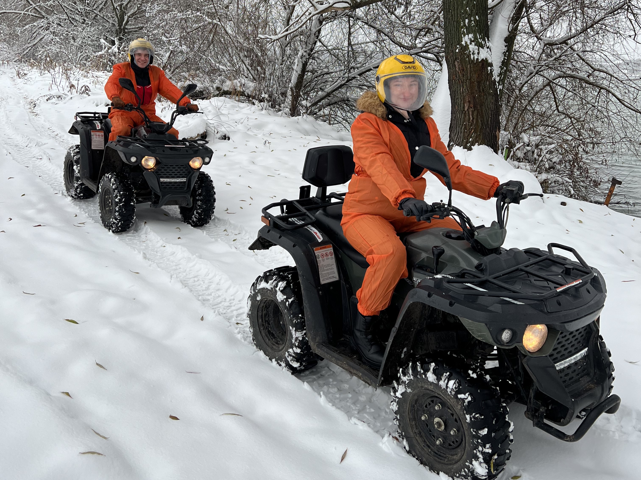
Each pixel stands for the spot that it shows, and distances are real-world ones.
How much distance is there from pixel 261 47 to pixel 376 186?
32.5ft

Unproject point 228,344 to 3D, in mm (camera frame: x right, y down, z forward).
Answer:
(-617, 701, 3484)

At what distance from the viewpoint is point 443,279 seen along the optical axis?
226 centimetres

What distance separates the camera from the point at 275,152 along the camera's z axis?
894 cm

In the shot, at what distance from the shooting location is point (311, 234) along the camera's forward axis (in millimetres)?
3148

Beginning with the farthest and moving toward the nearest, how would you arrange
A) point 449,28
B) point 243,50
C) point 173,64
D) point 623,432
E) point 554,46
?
point 173,64 → point 243,50 → point 554,46 → point 449,28 → point 623,432

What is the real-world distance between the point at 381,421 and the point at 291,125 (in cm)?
882

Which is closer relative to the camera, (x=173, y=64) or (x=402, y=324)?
(x=402, y=324)

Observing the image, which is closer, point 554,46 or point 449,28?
point 449,28

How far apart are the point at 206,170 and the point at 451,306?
6.32 meters

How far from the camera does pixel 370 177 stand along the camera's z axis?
9.59ft

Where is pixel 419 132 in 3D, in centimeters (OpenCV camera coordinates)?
(58, -63, 305)

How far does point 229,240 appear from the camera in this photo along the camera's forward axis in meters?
5.45

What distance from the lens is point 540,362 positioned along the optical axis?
2.11 meters

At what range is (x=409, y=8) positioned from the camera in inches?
392

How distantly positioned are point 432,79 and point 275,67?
395cm

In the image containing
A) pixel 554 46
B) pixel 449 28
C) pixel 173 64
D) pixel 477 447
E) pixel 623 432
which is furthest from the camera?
pixel 173 64

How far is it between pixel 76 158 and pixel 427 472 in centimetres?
548

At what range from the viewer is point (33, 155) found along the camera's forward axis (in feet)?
25.6

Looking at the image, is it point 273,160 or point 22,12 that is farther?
point 22,12

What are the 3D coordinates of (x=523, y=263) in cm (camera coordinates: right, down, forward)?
(91, 11, 234)

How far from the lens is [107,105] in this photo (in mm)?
11148

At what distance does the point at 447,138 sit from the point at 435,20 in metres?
2.78
